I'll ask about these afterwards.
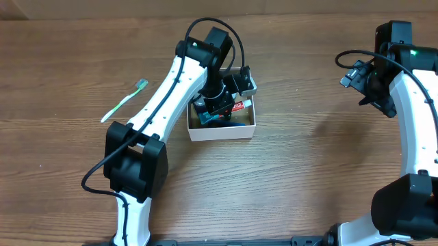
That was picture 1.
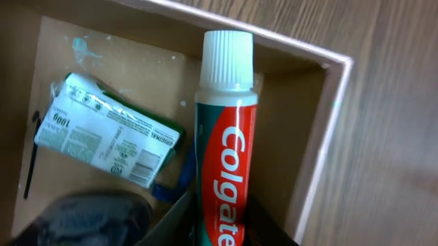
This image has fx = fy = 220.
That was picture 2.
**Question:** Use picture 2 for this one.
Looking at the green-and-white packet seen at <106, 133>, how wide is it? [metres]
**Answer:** 0.052

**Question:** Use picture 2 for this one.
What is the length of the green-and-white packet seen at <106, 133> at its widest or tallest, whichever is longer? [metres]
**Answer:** 0.087

